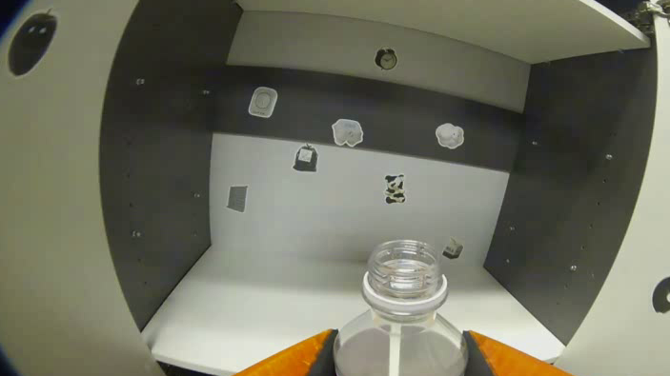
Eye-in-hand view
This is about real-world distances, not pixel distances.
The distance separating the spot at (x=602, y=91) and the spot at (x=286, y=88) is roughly 42.6 cm.
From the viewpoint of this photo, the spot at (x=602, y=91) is 23.9 cm away.
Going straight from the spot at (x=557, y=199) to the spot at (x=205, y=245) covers 52.1 cm.
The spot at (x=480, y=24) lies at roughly 31.4 cm from the camera.
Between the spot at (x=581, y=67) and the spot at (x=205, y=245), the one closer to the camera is the spot at (x=581, y=67).
